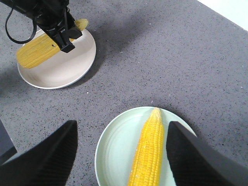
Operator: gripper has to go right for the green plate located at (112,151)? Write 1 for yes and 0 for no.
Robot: 0
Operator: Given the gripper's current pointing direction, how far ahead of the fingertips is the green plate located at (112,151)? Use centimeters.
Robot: 19.6 cm
